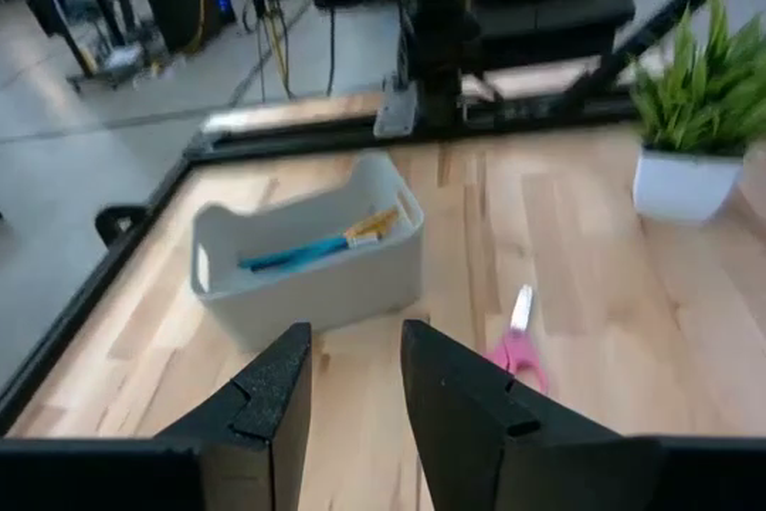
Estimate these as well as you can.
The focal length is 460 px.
Should the camera swing left or right to carry the pink scissors away from the centre of the view?
Answer: left
To slide the pink scissors toward the centre of the photo, which side of it should I push, left or right?
Answer: right
